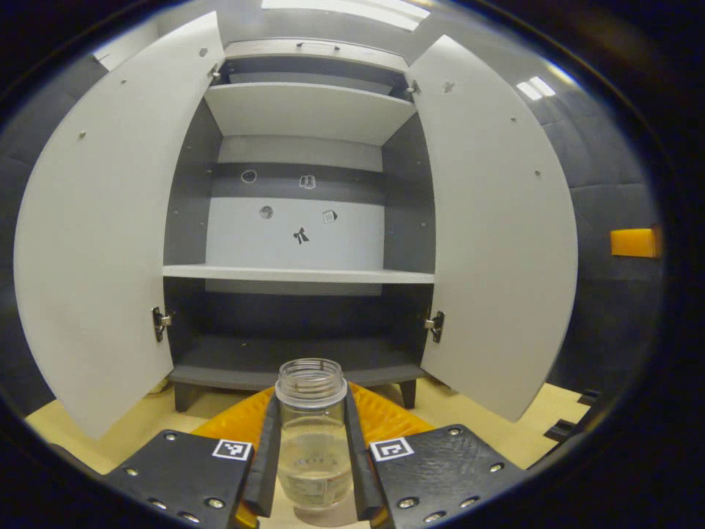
As seen in the photo, which lies farther from the camera: the cabinet shelves at column 311, row 110 or the point at column 156, row 339?
=> The cabinet shelves at column 311, row 110
If I'm looking through this camera, how far away is the point at column 301, row 192? No need to be exact. Spell it out.
=> Sixty-five centimetres
How much distance separates the camera from the point at column 240, row 413? No need to be exact. Spell it out.
=> Nine centimetres
Tell me whether the point at column 131, row 292 is closer to the camera than the point at column 200, row 198. Yes or no?
=> Yes
Which is the closer of the two, the point at column 373, row 163 or the point at column 438, row 329?
=> The point at column 438, row 329
Estimate, in the real 3D scene, the distance from the point at column 373, row 163 to the cabinet shelves at column 311, row 110. No need to be exact. Spell it out.
=> Twenty-nine centimetres
